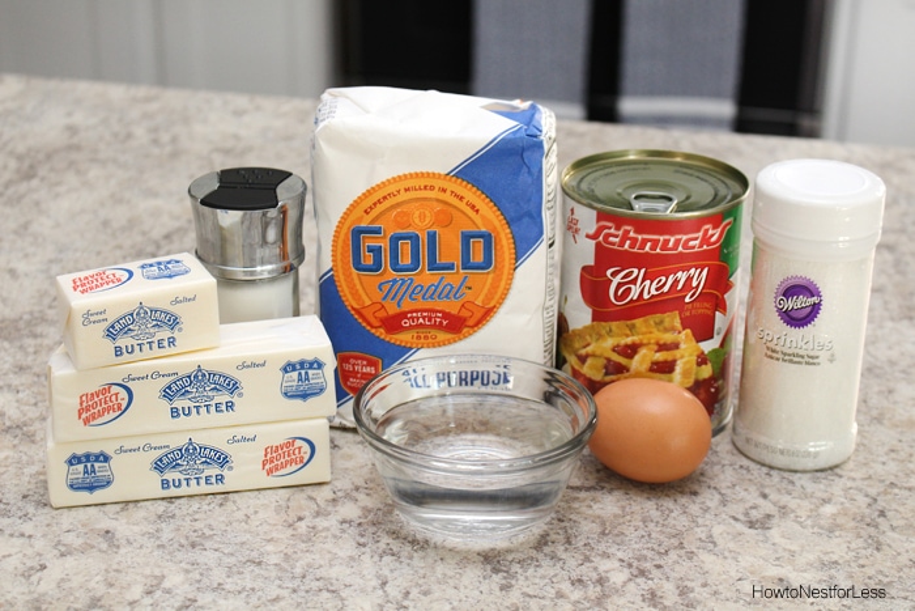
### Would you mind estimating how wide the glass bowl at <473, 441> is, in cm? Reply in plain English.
The width of the glass bowl at <473, 441> is 9.6cm.

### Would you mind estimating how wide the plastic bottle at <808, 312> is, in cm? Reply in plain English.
The width of the plastic bottle at <808, 312> is 5.0cm.

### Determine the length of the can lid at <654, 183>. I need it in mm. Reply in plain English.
The length of the can lid at <654, 183> is about 82mm.

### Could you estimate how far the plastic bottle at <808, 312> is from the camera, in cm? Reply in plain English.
The range from the camera to the plastic bottle at <808, 312> is 75.5cm.

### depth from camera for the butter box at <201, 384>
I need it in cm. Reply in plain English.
The butter box at <201, 384> sits 74.0cm from the camera.

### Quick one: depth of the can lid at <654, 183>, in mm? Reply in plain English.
The estimated depth of the can lid at <654, 183> from the camera is 801mm.

